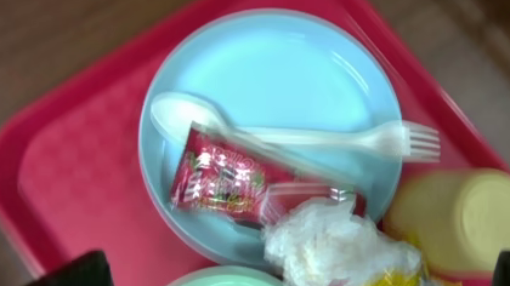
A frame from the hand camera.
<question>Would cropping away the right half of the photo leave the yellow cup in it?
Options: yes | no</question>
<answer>no</answer>
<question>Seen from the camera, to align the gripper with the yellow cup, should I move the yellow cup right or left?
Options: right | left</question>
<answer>left</answer>
